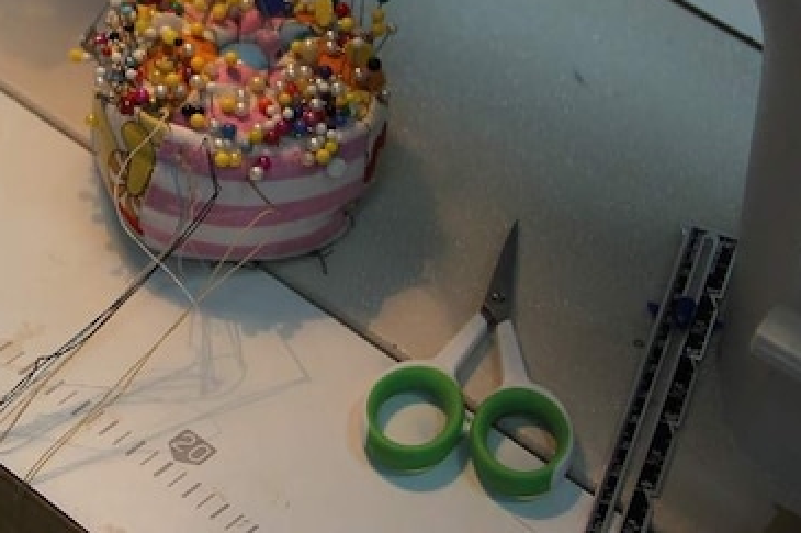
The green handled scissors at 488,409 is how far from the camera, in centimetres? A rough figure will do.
106 centimeters
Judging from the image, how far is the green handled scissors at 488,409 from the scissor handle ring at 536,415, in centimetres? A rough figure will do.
2 centimeters
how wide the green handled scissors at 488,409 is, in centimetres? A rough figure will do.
7 centimeters
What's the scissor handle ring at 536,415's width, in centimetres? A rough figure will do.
4 centimeters
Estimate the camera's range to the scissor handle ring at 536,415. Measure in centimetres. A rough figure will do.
106 centimeters
